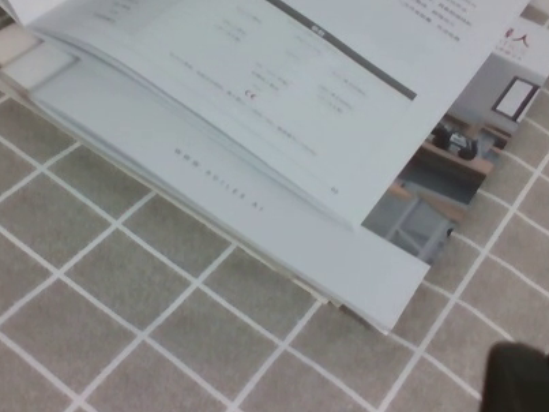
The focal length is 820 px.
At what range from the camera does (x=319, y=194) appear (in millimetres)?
409

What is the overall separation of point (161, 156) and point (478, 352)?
0.176 m

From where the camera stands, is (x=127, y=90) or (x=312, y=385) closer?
(x=312, y=385)

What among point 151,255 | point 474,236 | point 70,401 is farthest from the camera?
point 474,236

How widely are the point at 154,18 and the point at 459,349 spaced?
0.234 metres

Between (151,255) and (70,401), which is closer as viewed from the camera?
(70,401)

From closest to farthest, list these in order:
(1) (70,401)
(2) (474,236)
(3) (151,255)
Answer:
(1) (70,401) → (3) (151,255) → (2) (474,236)

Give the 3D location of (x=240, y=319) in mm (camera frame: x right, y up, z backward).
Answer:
(-15, -51, -368)

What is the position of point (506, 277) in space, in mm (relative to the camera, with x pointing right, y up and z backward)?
(115, -36, -423)

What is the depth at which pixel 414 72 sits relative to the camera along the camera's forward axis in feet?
1.610

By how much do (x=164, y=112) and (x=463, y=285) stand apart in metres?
0.172

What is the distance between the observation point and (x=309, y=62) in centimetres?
46.2

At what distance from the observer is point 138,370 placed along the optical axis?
339 millimetres

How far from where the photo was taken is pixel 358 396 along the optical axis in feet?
1.173

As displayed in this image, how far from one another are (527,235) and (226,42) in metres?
0.191

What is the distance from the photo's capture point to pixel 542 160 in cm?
49.1

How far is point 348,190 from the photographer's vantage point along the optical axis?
1.367 ft

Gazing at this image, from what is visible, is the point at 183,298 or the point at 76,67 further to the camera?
the point at 76,67

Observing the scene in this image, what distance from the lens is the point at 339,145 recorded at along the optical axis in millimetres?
432

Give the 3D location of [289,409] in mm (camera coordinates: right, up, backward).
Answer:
(6, -85, -345)

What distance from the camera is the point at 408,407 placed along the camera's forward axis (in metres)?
0.360

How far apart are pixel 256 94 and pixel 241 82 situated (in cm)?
1.1

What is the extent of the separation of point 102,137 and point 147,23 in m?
0.079
